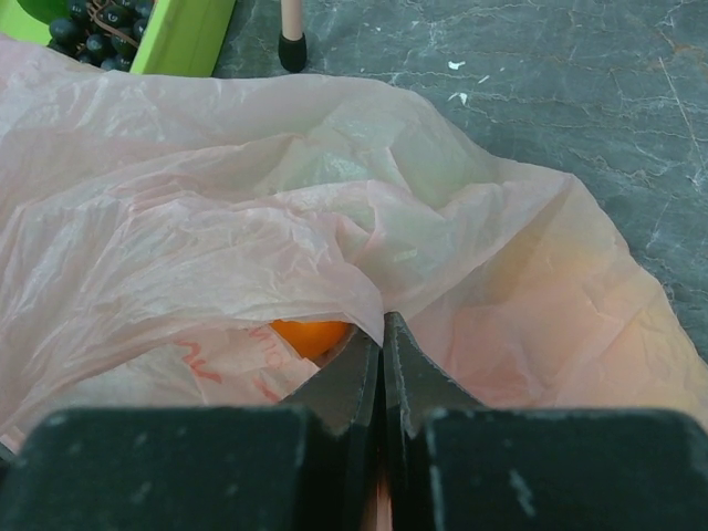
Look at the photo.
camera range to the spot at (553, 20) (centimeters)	29.5
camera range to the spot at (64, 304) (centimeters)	14.9
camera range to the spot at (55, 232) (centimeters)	15.4
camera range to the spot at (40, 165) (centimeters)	16.6
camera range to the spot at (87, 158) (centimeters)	16.7
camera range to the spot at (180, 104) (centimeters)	17.4
